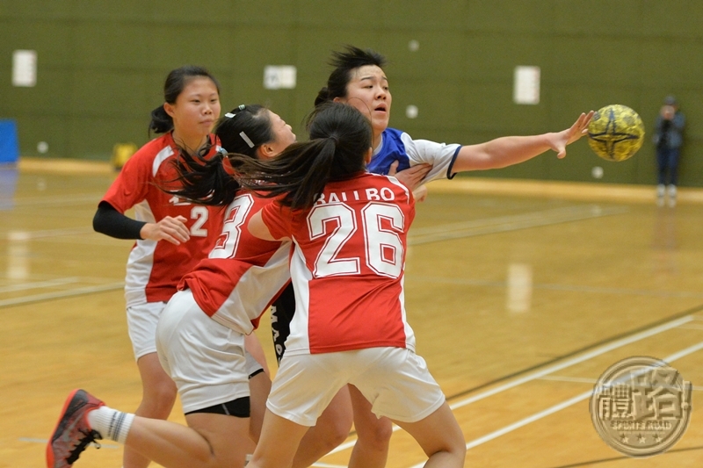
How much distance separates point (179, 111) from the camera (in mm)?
8484

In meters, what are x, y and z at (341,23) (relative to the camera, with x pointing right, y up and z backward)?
(-0.18, 3.83, -39.06)

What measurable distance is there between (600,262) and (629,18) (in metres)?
15.8

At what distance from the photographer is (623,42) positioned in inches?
1416

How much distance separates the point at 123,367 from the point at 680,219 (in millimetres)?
17735

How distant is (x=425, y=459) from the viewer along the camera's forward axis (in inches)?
344

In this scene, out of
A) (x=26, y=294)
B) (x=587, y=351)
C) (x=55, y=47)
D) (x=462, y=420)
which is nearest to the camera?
(x=462, y=420)

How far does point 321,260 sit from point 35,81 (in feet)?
125

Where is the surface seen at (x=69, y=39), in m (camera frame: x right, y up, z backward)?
(-5.60, 3.86, -42.75)

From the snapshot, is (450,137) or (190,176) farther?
(450,137)

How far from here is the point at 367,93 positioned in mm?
7562

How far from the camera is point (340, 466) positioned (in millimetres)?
8547

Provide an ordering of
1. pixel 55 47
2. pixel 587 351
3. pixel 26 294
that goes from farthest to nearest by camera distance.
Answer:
pixel 55 47 → pixel 26 294 → pixel 587 351

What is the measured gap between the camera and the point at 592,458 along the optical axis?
881 cm

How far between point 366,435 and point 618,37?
29247 mm

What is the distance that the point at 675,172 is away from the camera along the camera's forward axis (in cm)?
3534

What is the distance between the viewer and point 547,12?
36625 mm

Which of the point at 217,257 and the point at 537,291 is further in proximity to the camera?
the point at 537,291

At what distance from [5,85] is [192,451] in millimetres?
38210

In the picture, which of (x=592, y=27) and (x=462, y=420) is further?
(x=592, y=27)

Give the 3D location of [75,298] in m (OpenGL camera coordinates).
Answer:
(-2.09, -0.49, -16.27)

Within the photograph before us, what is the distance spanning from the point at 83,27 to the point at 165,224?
3550 cm

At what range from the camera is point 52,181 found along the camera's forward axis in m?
36.9
